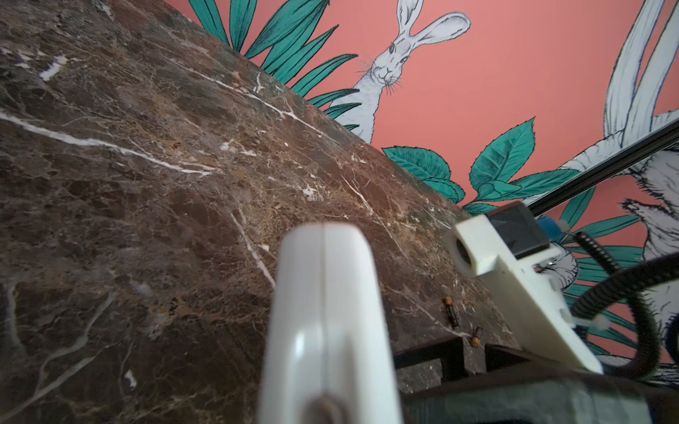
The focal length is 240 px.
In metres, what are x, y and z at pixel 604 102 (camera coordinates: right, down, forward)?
(0.646, -0.224, 0.565)

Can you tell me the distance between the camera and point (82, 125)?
201 millimetres

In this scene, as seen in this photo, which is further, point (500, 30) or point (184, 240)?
point (500, 30)

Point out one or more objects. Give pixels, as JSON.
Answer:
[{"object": "remote control", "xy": [323, 312]}]

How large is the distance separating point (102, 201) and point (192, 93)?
177 millimetres

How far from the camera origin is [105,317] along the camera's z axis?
0.480 feet

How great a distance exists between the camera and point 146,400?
13.8cm

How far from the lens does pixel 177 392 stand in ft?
0.482

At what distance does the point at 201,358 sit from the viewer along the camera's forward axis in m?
0.163

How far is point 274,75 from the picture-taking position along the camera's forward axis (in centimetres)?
49.3

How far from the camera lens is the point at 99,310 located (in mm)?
146

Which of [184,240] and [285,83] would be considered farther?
[285,83]

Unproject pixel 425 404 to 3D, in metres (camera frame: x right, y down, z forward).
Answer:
(0.035, 0.069, 0.088)

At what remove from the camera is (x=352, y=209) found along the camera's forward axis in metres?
0.371

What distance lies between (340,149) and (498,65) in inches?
15.09

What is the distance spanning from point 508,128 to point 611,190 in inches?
14.15

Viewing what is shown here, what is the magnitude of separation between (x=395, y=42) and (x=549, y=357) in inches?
19.80

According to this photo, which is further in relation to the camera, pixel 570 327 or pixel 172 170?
pixel 172 170
